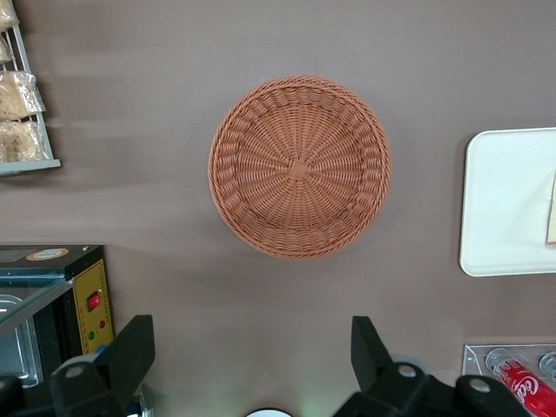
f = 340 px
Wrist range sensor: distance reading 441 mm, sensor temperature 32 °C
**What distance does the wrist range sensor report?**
441 mm

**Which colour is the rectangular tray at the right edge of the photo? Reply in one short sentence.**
The tray is white.

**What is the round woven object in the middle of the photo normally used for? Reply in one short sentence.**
It is normally used for holding or serving things such as bread or fruit.

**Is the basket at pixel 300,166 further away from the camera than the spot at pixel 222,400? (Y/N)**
N.

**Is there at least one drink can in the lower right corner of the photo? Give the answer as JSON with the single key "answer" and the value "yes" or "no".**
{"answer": "yes"}

